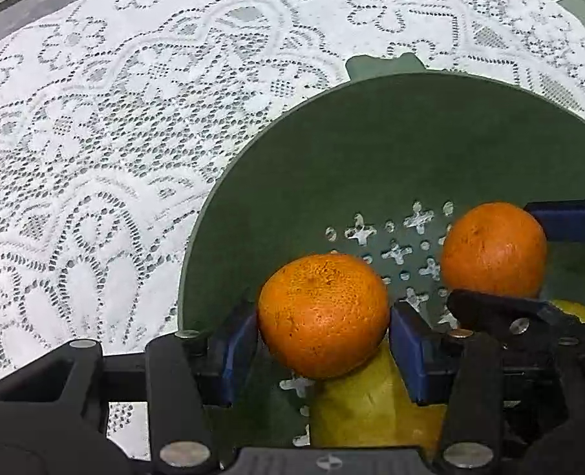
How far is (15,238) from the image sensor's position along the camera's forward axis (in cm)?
25.4

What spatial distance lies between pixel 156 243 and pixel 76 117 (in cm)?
11.9

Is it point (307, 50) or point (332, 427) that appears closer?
point (332, 427)

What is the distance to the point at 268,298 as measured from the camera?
0.509 ft

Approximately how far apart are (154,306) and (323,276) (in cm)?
11.8

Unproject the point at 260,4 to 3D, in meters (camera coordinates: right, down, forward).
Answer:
(-0.027, -0.181, 0.346)

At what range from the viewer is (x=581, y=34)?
13.06 inches

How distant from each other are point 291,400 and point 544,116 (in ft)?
0.56

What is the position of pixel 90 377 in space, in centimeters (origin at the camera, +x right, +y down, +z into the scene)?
(-3.9, 2.7, 8.4)

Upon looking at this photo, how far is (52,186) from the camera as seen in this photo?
27.2 cm

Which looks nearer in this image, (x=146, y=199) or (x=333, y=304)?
(x=333, y=304)

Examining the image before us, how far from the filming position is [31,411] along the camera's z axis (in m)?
0.07

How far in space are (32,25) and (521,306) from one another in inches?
16.77

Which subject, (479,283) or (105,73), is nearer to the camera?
(479,283)

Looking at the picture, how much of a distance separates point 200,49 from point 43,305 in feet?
0.67

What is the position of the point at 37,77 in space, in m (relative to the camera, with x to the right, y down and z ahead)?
(-0.198, -0.118, 0.319)

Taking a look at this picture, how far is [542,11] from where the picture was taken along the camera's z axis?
0.35m

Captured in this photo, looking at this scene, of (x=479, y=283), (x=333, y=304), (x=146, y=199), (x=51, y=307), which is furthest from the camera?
(x=146, y=199)

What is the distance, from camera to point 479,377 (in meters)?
0.08

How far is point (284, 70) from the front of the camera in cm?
30.9

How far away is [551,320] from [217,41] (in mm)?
289

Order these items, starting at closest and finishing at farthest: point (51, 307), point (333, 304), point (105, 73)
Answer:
point (333, 304) < point (51, 307) < point (105, 73)

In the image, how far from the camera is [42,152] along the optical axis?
0.28 metres
